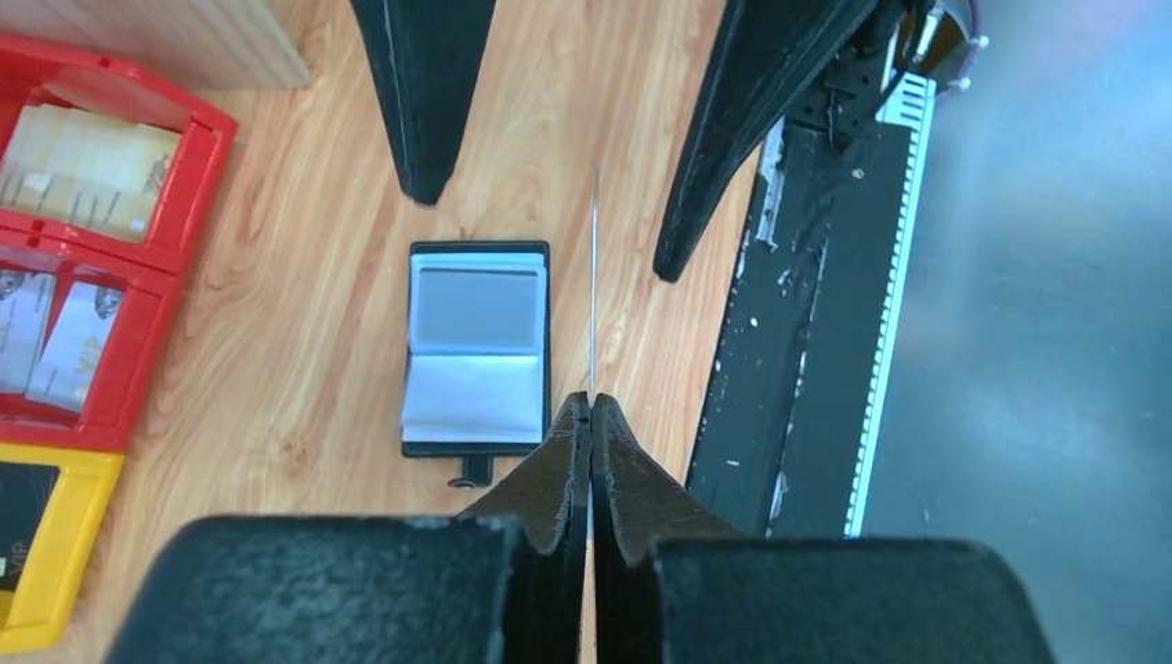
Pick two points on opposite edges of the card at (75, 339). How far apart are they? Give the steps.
Actual size ~ 8.7 cm
Endpoints: (52, 404), (96, 285)
Size in the image = sqrt((96 - 52)**2 + (404 - 285)**2) = 127 px
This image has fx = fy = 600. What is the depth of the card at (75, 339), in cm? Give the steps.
Depth = focal length * actual size / size in the image = 600 * 8.7 / 127 = 41.1 cm
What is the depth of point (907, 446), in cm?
44.0
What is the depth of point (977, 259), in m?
0.468
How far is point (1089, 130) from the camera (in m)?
0.492
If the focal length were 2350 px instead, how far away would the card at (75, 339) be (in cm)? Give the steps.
Depth = focal length * actual size / size in the image = 2350 * 8.7 / 127 = 161.0 cm
